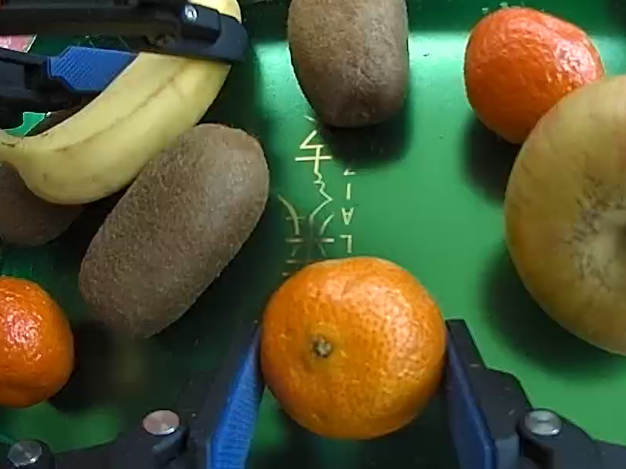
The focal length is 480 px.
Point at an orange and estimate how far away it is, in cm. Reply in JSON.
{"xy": [354, 337], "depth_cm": 9.0}
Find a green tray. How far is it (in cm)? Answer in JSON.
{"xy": [409, 189], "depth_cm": 15.1}
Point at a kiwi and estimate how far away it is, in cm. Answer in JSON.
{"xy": [349, 11], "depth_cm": 15.1}
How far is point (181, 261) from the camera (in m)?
0.12
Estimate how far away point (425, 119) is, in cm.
16.2
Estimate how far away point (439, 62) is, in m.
0.17
